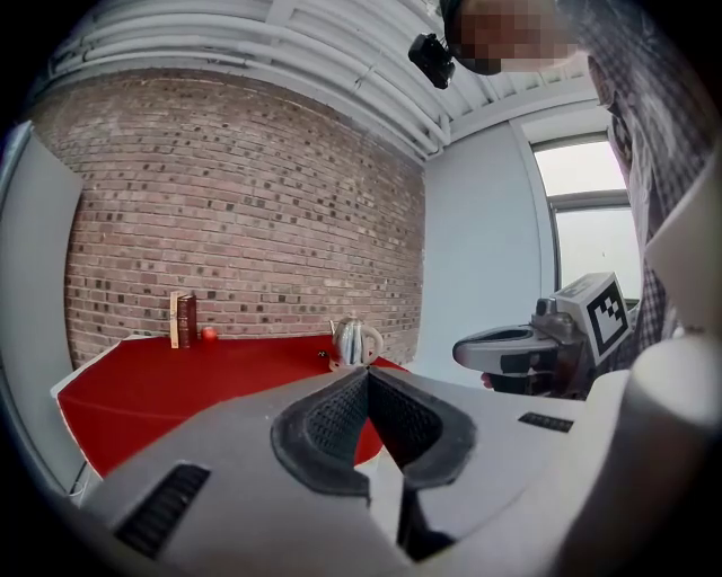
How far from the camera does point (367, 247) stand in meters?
1.254

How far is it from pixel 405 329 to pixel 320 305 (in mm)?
874

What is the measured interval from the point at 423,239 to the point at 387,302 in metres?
0.807

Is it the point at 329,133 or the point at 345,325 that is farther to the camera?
the point at 329,133

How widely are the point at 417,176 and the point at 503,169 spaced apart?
2.859 feet

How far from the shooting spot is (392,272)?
4.636ft

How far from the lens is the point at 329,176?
1.044 metres

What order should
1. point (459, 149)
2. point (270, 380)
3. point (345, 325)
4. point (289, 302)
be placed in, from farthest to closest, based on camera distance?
point (459, 149)
point (289, 302)
point (345, 325)
point (270, 380)

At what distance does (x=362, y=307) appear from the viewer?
124.4 cm

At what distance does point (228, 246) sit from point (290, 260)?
0.344 m

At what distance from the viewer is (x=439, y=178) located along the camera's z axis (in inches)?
61.03

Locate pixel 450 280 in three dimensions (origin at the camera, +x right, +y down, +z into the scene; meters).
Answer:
(0.805, -0.053, 1.461)

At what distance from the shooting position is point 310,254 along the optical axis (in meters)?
1.001

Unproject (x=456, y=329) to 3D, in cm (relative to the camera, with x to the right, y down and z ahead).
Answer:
(83.1, 39.2, 138.2)

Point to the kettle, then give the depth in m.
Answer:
[352, 342], 0.616 m

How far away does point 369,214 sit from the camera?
1254mm

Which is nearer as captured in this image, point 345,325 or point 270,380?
point 270,380

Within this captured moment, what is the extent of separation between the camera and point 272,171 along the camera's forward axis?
0.823 meters
